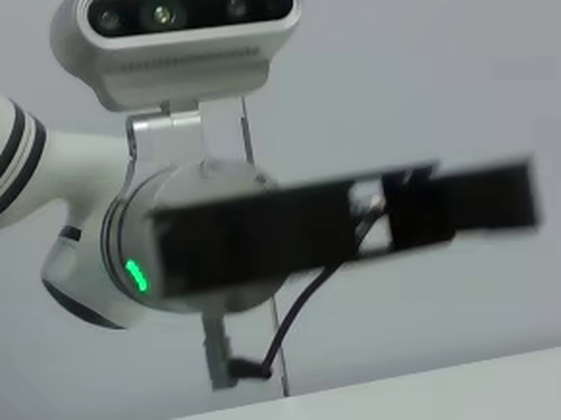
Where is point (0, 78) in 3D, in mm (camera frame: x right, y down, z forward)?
(-196, -92, 823)

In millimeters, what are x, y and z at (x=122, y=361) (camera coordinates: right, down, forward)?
(-117, 112, 854)

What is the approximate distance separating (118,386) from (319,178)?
0.214m

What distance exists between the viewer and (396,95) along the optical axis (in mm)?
859

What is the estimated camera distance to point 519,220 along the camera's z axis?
0.460 meters

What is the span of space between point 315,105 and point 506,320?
0.723 ft

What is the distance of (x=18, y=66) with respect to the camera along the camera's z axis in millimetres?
824

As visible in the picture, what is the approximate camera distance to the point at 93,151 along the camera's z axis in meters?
0.571

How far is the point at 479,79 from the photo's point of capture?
0.866 m

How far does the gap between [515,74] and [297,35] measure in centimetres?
16.4

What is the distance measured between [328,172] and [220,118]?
8.8 cm

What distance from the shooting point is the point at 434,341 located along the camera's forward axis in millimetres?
883

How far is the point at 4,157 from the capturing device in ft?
1.754

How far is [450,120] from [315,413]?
23.8cm

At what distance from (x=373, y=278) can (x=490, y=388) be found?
0.400 feet

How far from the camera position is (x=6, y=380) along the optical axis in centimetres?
84.5

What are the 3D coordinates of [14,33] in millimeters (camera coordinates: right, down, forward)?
(-185, -123, 821)

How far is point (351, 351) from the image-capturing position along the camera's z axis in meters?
0.875
